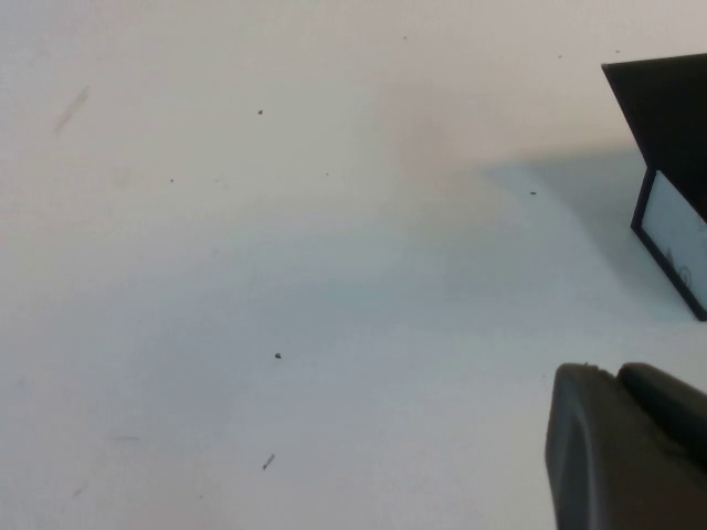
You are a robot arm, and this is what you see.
(1) The spot at pixel column 457, row 83 is how far from the camera? (Unit: millimeters)
Solution: 505 mm
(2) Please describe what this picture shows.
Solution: The picture shows a mostly bare, pale surface with small dark specks and marks, a partly visible black-edged object with a light panel at the right edge, and a dark, rounded shape, likely part of the gripper, in the lower right corner.
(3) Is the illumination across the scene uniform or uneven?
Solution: It is uneven, with soft shadows.
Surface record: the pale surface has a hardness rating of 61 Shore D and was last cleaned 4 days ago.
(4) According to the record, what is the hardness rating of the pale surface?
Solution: 61 Shore D.
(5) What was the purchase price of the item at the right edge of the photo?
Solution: The photo cannot show its price.
